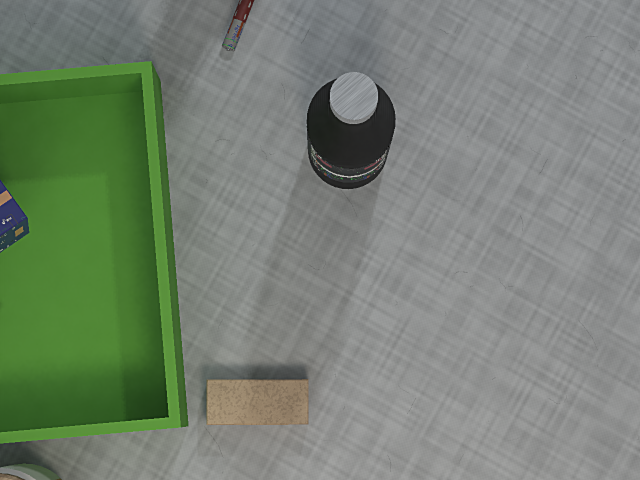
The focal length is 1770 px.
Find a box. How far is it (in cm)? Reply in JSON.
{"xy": [257, 402], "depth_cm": 128.9}
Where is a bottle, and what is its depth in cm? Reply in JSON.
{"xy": [349, 131], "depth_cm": 114.1}
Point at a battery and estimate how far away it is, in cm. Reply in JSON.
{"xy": [237, 24], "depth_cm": 132.6}
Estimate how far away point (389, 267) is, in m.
1.320
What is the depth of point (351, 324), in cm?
131.6
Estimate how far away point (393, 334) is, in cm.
131.5
